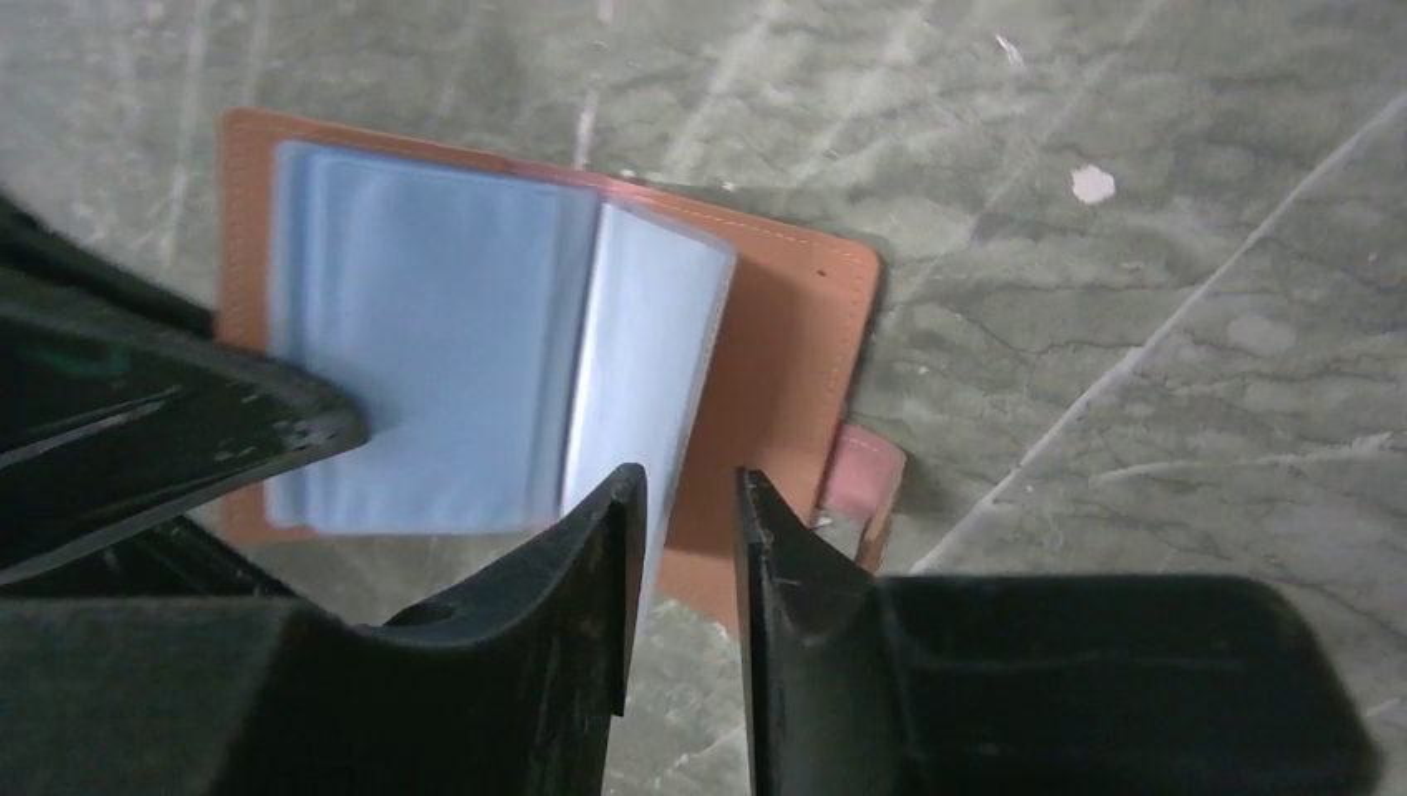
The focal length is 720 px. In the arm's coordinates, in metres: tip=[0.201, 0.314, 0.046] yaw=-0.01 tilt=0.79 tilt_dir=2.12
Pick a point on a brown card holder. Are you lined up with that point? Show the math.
Brown card holder: at (808, 272)
Going straight down, the gripper lands at: (755, 445)
Error right in the picture ≈ 0.013 m
Error up in the picture ≈ 0.042 m
Picture right, in the arm's axes = (cos(yaw), sin(yaw)) = (cos(-0.01), sin(-0.01)) = (1.000, -0.010)
Picture up, in the arm's axes = (-sin(yaw), cos(yaw)) = (0.010, 1.000)
Move = error right · picture right + error up · picture up = 0.013 · (1.000, -0.010) + 0.042 · (0.010, 1.000) = (0.013, 0.042) m
New position = tip + move = (0.201, 0.314) + (0.013, 0.042) = (0.214, 0.356) m
Distance to move = √(0.013² + 0.042²) = 0.044 m
Lined up (within 0.02 m)? 0.044 ≥ 0.02, so no
